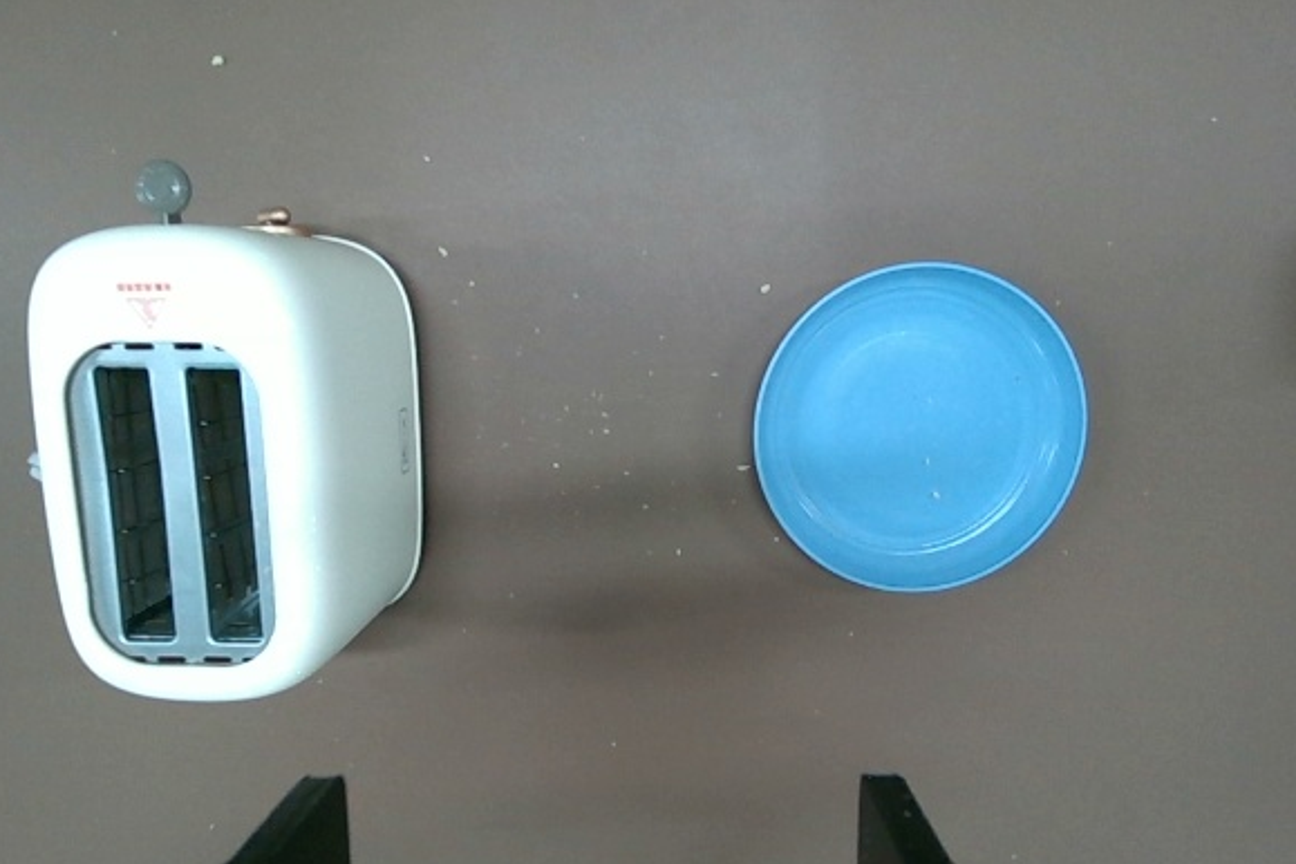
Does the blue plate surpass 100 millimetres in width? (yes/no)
Yes

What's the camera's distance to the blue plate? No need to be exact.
533 millimetres

